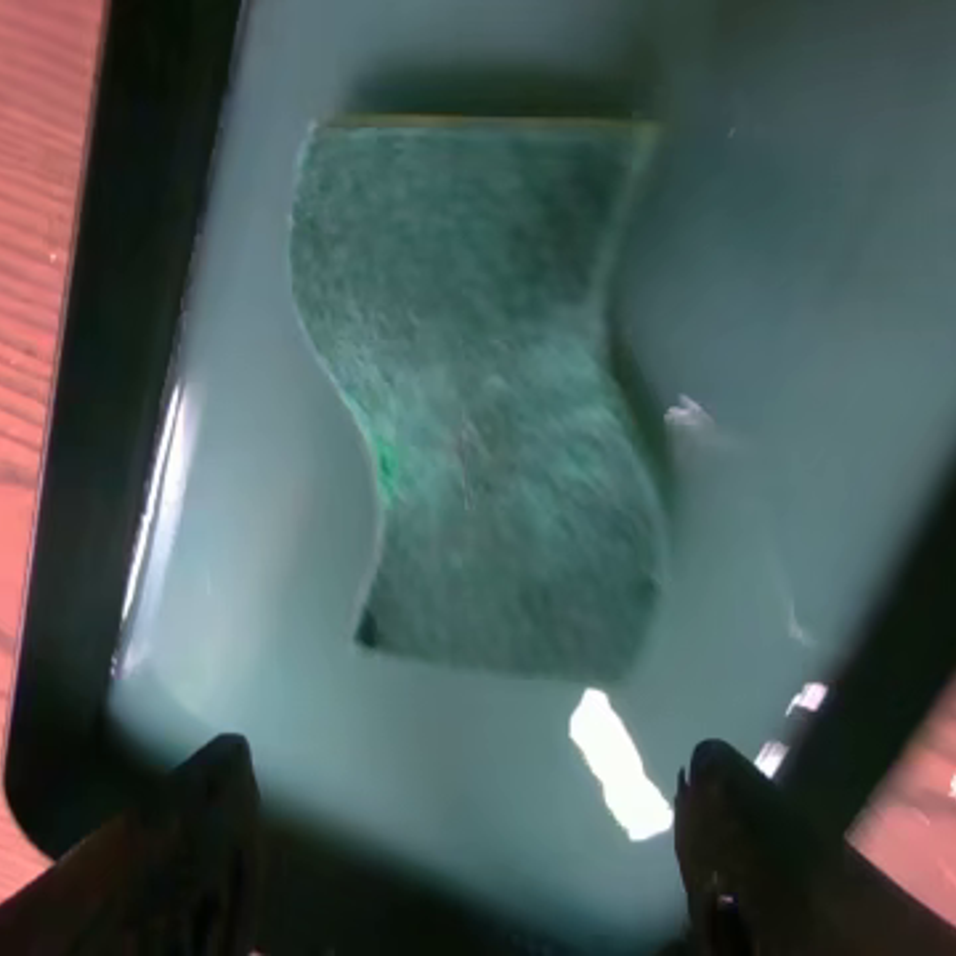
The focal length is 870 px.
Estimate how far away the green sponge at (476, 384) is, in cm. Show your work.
True size ~ 11.2 cm
Edge pixels: (467, 119), (486, 671)
Size in pixels = sqrt((486 - 467)**2 + (671 - 119)**2) = 552 px
Distance = focal length * true size / size in pixels = 870 * 11.2 / 552 = 17.7 cm
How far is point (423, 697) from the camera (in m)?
0.229
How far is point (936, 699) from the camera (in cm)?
16.1
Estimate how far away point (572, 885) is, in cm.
23.9
